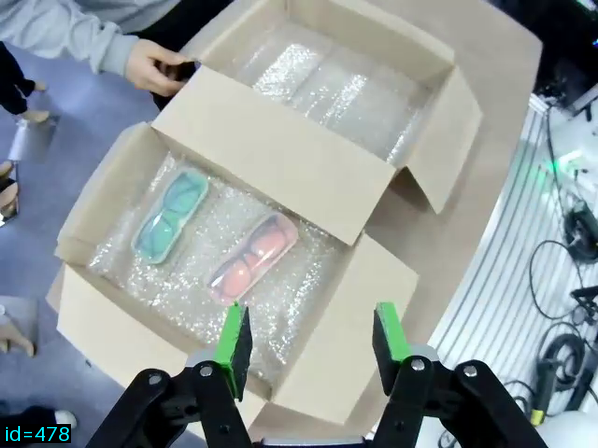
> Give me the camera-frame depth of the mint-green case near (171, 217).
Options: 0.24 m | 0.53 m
0.53 m
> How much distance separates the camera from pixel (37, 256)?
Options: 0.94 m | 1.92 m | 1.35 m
1.35 m
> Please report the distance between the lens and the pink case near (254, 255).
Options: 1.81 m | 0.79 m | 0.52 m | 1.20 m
0.52 m
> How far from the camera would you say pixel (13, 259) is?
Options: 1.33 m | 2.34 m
1.33 m
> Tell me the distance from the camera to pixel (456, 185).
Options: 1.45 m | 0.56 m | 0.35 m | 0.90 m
0.56 m
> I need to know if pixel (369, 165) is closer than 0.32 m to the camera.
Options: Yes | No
No
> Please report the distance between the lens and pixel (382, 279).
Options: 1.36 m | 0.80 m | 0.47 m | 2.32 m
0.47 m
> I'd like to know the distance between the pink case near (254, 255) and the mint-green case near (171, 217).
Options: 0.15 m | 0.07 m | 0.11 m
0.15 m
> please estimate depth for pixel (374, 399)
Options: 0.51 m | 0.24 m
0.51 m
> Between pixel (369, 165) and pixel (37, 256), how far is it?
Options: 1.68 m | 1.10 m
1.68 m
